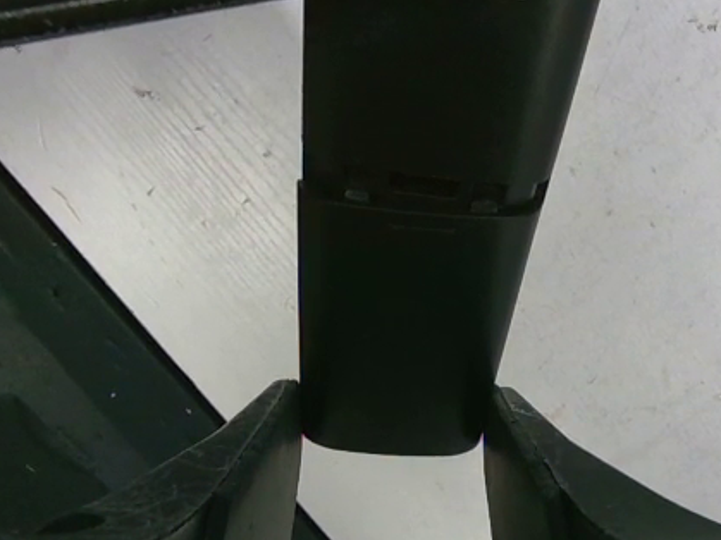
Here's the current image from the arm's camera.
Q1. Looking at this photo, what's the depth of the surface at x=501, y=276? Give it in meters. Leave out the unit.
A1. 0.12

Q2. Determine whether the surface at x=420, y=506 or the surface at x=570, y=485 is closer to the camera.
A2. surface at x=570, y=485

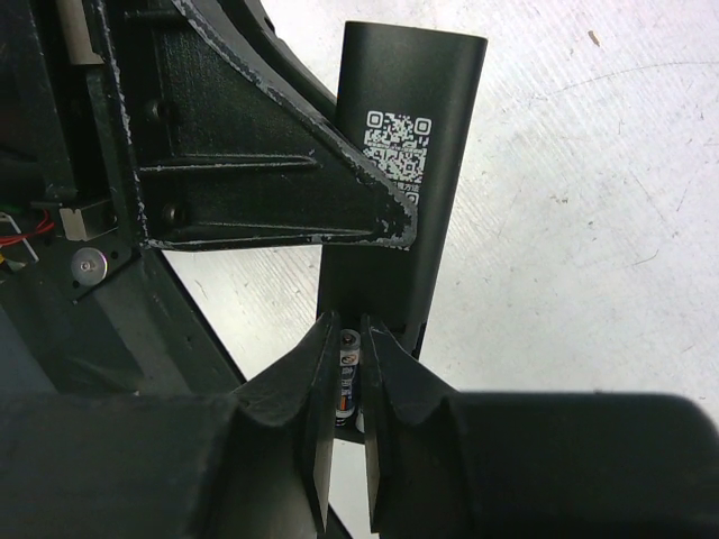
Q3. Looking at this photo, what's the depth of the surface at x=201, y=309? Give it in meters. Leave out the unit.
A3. 0.34

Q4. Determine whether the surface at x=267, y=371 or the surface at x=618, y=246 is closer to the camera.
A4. surface at x=267, y=371

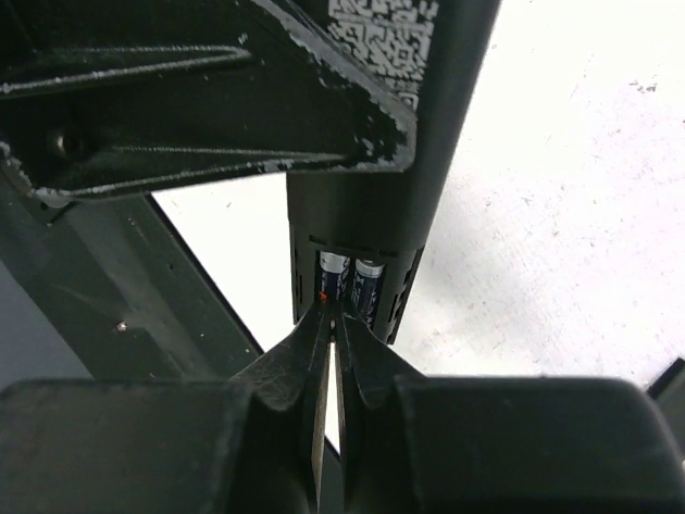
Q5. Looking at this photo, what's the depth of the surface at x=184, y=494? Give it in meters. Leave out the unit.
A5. 0.03

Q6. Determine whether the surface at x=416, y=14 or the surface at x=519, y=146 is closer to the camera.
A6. surface at x=416, y=14

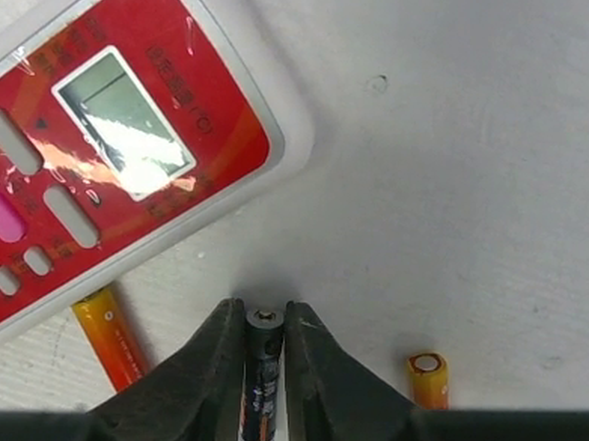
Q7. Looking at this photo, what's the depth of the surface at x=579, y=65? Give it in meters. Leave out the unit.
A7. 0.12

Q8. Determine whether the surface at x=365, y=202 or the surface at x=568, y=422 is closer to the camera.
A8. surface at x=568, y=422

